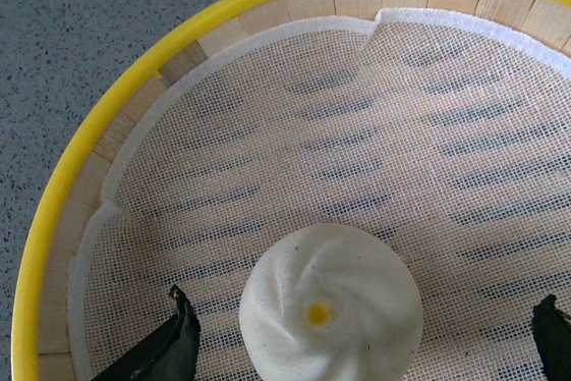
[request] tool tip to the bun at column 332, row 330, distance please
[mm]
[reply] ~11 millimeters
